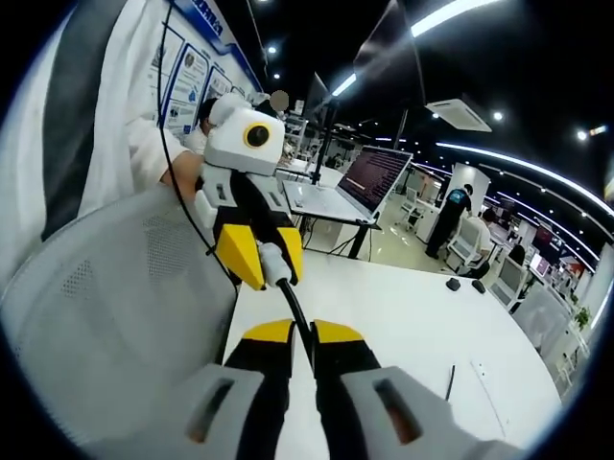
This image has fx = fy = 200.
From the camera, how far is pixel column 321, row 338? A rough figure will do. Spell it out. nine centimetres
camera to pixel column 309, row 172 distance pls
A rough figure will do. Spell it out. one hundred fifty-four centimetres
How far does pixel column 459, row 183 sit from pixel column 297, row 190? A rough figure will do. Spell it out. six hundred twenty-one centimetres
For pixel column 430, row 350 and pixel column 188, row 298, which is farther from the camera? pixel column 430, row 350
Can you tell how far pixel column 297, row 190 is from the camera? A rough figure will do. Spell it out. seventy-one centimetres
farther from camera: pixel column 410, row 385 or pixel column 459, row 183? pixel column 459, row 183
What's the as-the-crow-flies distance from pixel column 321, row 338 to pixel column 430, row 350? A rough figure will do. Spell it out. forty-five centimetres
